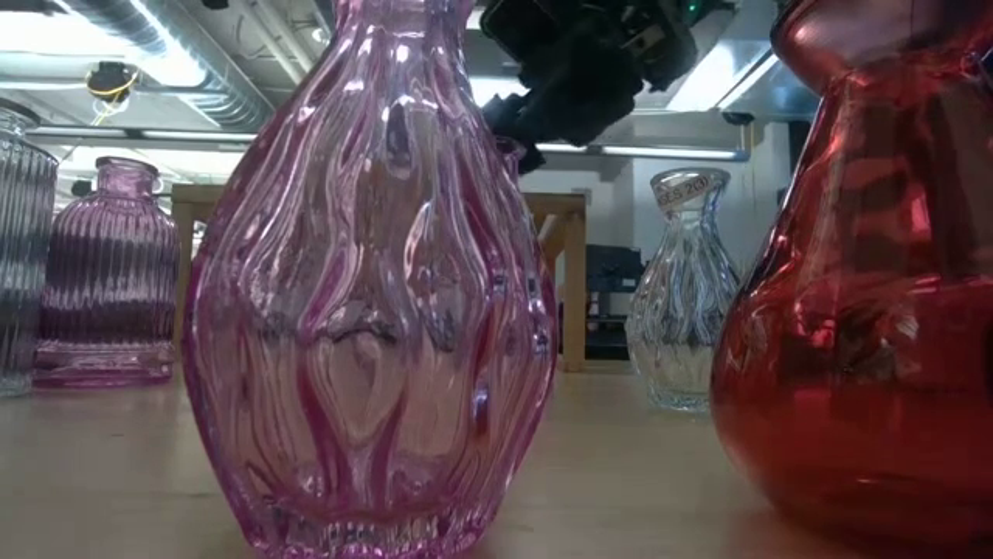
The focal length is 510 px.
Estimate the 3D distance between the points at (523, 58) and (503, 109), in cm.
4.3
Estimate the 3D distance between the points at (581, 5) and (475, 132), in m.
0.125
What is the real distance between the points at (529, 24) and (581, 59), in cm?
6.3
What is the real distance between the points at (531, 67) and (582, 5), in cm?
5.5
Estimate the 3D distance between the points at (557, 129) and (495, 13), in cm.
10.9
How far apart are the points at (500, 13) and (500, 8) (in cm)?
0.3
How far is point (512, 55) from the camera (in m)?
0.361
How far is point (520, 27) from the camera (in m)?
0.342
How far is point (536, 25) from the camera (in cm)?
33.7
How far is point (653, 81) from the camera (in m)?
0.308
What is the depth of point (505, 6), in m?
0.333
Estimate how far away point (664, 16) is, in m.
0.268
